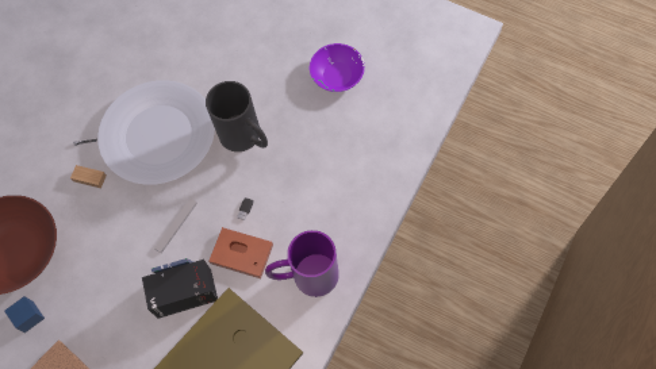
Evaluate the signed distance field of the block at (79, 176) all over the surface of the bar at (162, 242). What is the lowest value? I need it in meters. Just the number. 0.134
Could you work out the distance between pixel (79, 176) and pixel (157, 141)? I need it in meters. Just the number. 0.130
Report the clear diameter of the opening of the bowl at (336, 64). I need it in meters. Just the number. 0.086
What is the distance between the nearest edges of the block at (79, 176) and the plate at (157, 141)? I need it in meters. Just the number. 0.010
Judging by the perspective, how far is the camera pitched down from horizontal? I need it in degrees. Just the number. 68
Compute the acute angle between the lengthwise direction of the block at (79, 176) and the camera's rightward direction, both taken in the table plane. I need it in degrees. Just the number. 16
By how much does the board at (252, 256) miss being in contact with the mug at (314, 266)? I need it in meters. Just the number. 0.028
